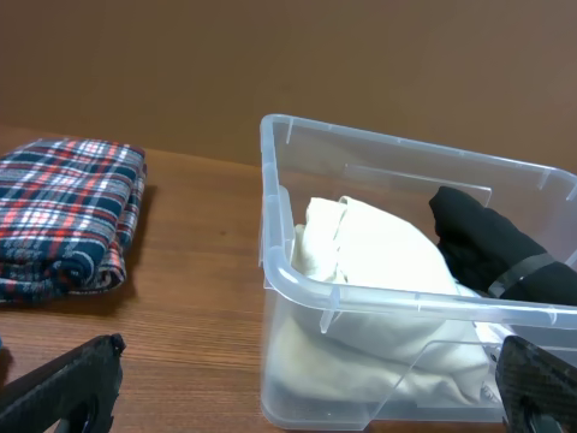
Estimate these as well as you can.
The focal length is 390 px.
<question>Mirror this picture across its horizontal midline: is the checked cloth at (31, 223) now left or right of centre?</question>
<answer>Left</answer>
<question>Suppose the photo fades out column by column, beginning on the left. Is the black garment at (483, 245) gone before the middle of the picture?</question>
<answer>No</answer>
